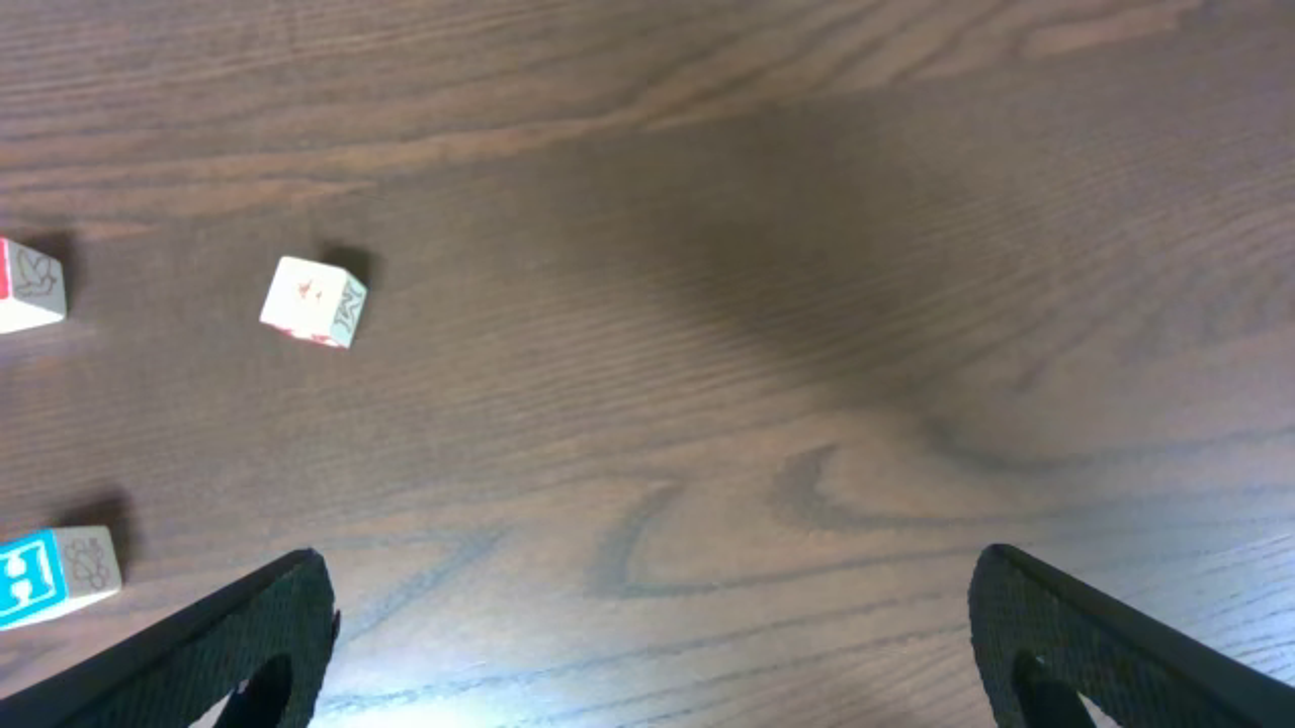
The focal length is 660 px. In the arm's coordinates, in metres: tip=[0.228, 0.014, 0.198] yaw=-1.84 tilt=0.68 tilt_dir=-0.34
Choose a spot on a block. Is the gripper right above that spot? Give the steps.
Block: pixel (312, 310)
Where the gripper would land: (618, 551)
Offset right in the picture ≈ -0.134 m
Offset up in the picture ≈ 0.101 m
Picture right, in the arm's axes = (cos(yaw), sin(yaw)) = (cos(-1.84), sin(-1.84)) = (-0.266, -0.964)
Picture up, in the arm's axes = (-sin(yaw), cos(yaw)) = (0.964, -0.266)
Move = offset right × picture right + offset up × picture up = -0.134 × (-0.266, -0.964) + 0.101 × (0.964, -0.266) = (0.133, 0.102) m
New position = tip + move = (0.228, 0.014) + (0.133, 0.102) = (0.361, 0.116) m
Distance to move = √(0.133² + 0.102²) = 0.168 m
Lined up (within 0.02 m)? 0.168 ≥ 0.02, so no
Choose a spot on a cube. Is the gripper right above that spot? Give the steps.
Cube: pixel (33, 300)
Where the gripper would land: (618, 551)
Offset right in the picture ≈ -0.257 m
Offset up in the picture ≈ 0.105 m
Picture right, in the arm's axes = (cos(yaw), sin(yaw)) = (cos(-1.84), sin(-1.84)) = (-0.266, -0.964)
Picture up, in the arm's axes = (-sin(yaw), cos(yaw)) = (0.964, -0.266)
Move = offset right × picture right + offset up × picture up = -0.257 × (-0.266, -0.964) + 0.105 × (0.964, -0.266) = (0.170, 0.220) m
New position = tip + move = (0.228, 0.014) + (0.170, 0.220) = (0.398, 0.234) m
Distance to move = √(0.170² + 0.220²) = 0.278 m
Lined up (within 0.02 m)? 0.278 ≥ 0.02, so no
